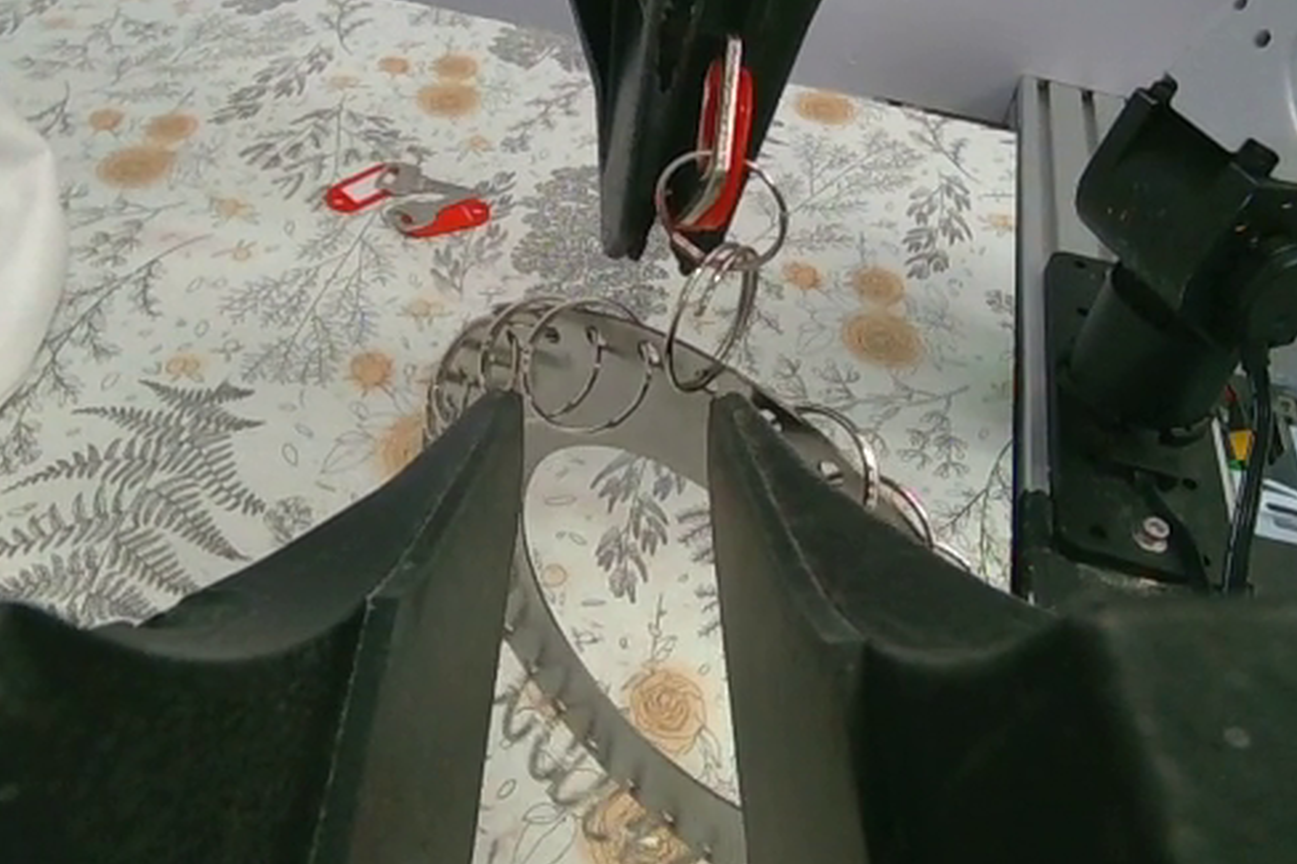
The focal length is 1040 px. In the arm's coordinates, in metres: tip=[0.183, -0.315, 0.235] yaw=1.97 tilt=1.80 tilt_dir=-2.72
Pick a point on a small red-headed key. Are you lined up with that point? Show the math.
Small red-headed key: pixel (724, 123)
Spot straight below the gripper: below the picture
Error right in the picture ≈ 0.011 m
Error up in the picture ≈ 0.017 m
Picture right, in the arm's axes = (cos(yaw), sin(yaw)) = (cos(1.97), sin(1.97)) = (-0.389, 0.921)
Picture up, in the arm's axes = (-sin(yaw), cos(yaw)) = (-0.921, -0.389)
Move = error right * picture right + error up * picture up = 0.011 * (-0.389, 0.921) + 0.017 * (-0.921, -0.389) = (-0.020, 0.004) m
New position = tip + move = (0.183, -0.315) + (-0.020, 0.004) = (0.163, -0.311) m
Distance to move = sqrt((-0.020)^2 + 0.004^2) = 0.02040 m
Lined up (within 0.02 m)? 0.02040 >= 0.02, so no
